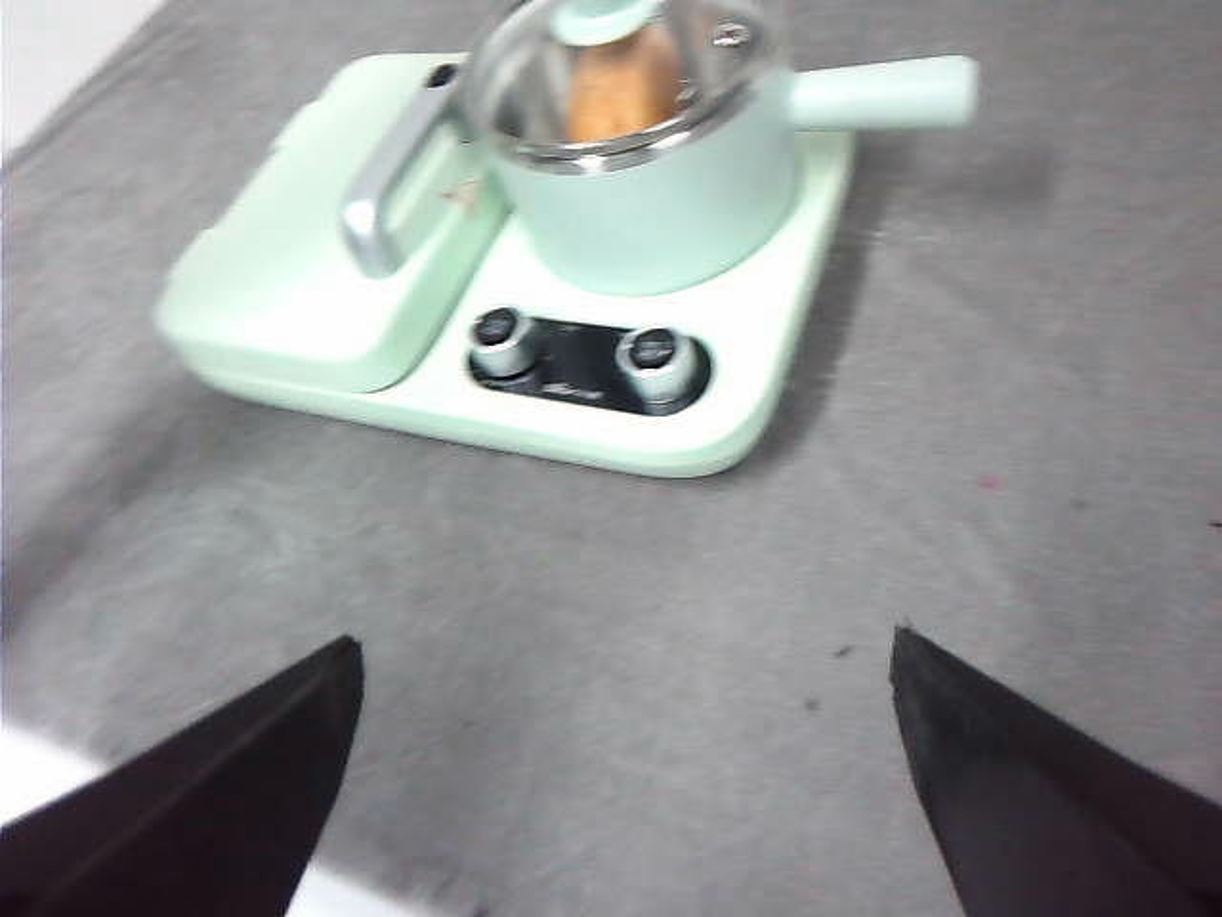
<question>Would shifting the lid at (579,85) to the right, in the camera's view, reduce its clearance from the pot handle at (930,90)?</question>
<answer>Yes.</answer>
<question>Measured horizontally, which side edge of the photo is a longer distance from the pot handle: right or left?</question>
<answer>Left.</answer>
